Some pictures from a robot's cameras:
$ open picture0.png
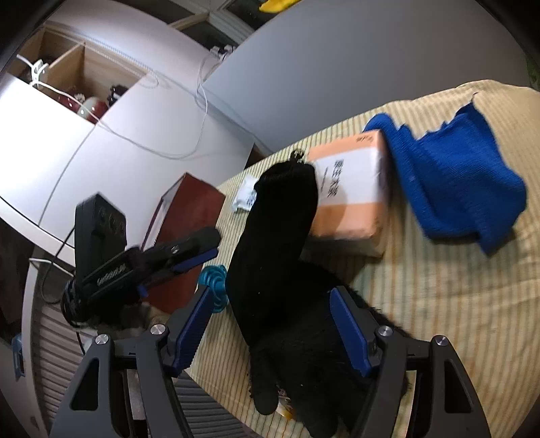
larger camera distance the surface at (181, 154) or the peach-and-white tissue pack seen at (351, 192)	The surface at (181, 154)
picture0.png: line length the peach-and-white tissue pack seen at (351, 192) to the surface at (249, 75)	58.1 cm
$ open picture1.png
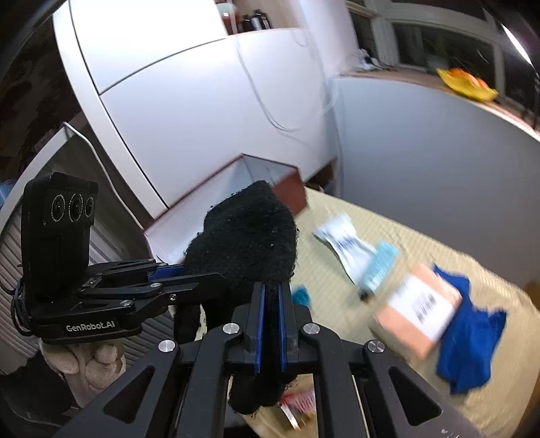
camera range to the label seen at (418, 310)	18.5 cm
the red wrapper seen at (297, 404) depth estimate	18.8 cm
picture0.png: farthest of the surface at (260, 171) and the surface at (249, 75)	The surface at (249, 75)
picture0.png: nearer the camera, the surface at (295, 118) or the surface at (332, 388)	The surface at (332, 388)
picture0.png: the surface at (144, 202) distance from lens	46.2 cm
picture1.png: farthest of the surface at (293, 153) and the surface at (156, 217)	The surface at (293, 153)
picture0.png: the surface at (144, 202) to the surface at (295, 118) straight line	53.1 cm
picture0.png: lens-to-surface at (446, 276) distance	10.3 cm
